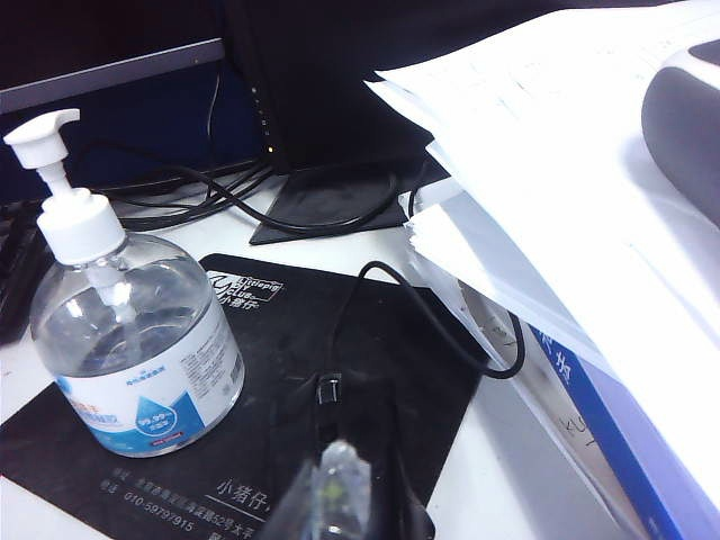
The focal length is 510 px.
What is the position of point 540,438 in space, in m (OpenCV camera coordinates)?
(0.082, 0.080, 0.243)

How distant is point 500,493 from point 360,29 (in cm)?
32.9

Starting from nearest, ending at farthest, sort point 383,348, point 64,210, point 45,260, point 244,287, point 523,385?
point 64,210 < point 523,385 < point 383,348 < point 244,287 < point 45,260

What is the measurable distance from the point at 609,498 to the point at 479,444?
0.189ft

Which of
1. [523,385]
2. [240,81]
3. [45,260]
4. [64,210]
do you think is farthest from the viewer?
[240,81]

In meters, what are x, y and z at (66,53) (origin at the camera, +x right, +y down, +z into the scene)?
(-0.227, -0.163, 0.389)

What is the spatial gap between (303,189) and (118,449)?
11.39 inches

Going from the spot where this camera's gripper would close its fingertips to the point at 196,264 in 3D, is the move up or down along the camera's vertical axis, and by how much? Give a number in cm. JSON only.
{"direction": "up", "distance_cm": 3.9}

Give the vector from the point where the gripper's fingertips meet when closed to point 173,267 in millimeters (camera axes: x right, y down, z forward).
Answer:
(-83, -38, 148)

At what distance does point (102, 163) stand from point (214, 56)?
0.207 metres

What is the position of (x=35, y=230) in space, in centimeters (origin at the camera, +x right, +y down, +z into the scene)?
(-27.1, -3.1, 42.1)

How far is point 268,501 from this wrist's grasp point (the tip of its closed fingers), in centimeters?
16.0

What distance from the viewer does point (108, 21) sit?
39.1cm

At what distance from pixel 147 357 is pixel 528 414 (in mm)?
183

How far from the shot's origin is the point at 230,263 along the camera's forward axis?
41.1cm

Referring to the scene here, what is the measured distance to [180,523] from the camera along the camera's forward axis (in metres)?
0.233

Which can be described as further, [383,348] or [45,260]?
[45,260]

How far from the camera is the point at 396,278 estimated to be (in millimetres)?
360

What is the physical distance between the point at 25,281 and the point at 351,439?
0.296 m

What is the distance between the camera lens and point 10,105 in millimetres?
387

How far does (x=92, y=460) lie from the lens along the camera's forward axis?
0.269 m

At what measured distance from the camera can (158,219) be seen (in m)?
0.482

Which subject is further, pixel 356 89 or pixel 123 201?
pixel 123 201

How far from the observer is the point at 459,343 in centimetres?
29.9

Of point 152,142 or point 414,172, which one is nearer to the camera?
point 414,172

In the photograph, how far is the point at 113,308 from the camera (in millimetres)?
228

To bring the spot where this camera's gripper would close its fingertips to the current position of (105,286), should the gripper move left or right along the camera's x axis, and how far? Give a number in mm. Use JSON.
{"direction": "left", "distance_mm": 107}
